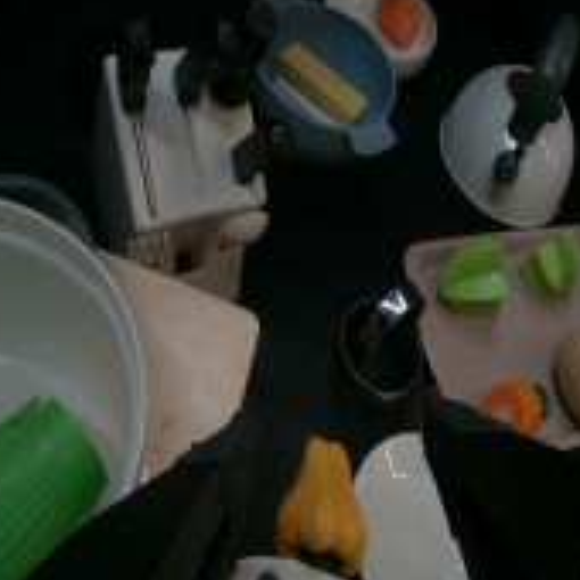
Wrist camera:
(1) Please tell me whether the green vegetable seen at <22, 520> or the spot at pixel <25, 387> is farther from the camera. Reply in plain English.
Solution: Of the two, the green vegetable seen at <22, 520> and the spot at pixel <25, 387>, the farther is the spot at pixel <25, 387>.
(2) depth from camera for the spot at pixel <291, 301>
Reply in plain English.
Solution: The spot at pixel <291, 301> is at a depth of 0.420 m.
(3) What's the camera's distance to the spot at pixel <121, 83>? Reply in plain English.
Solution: The camera depth at the spot at pixel <121, 83> is 0.299 m.
